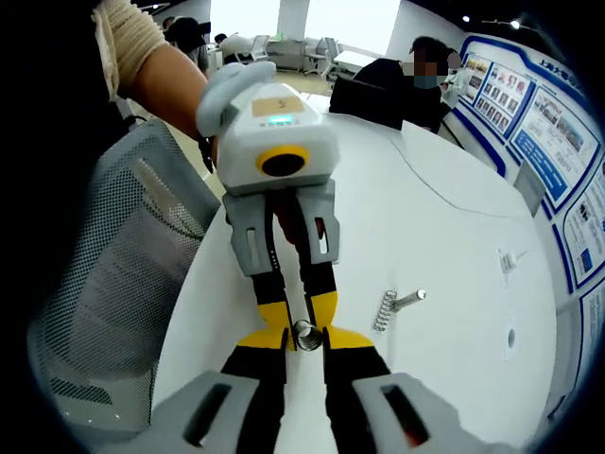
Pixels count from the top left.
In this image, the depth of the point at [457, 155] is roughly 50.4 cm.
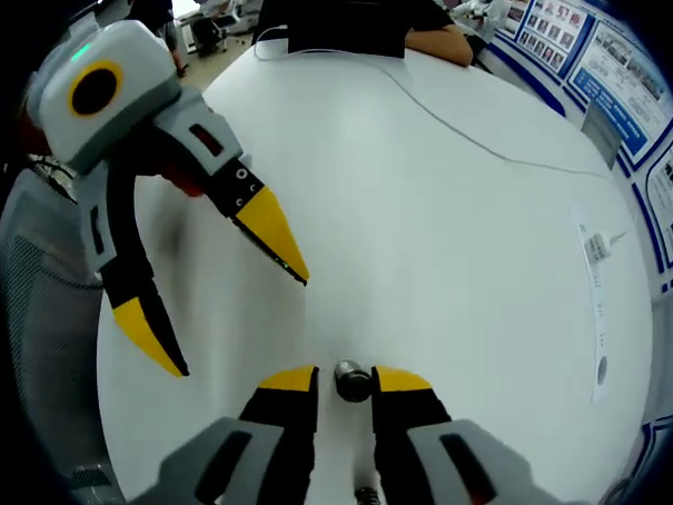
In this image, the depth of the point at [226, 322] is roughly 14.7 cm.
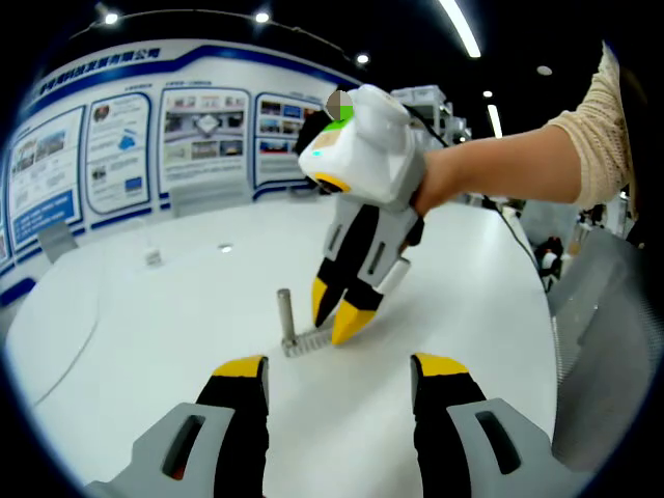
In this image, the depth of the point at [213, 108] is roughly 152.9 cm.
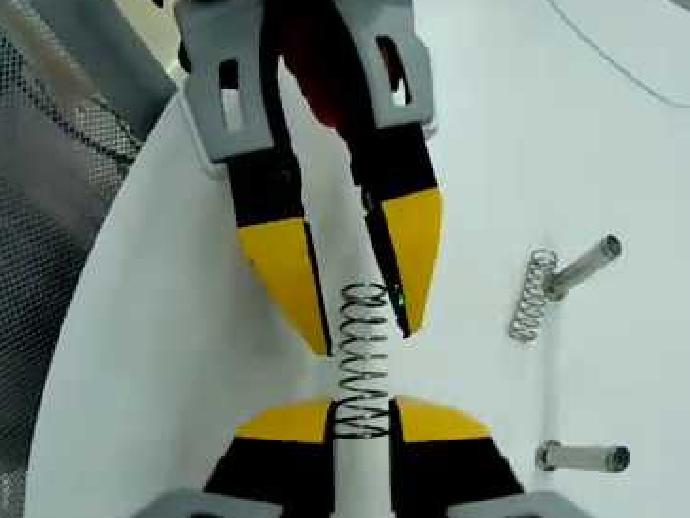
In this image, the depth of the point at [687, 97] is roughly 30.4 cm.
